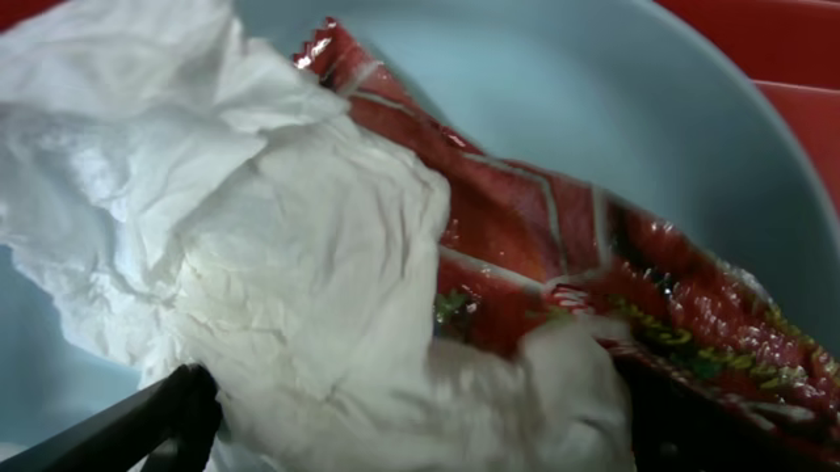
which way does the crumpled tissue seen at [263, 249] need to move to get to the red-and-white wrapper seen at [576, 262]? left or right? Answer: right
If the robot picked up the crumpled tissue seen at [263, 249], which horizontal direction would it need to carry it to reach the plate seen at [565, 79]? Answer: right
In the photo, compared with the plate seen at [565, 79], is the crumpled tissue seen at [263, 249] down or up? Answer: down
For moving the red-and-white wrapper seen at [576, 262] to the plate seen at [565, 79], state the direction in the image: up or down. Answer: up
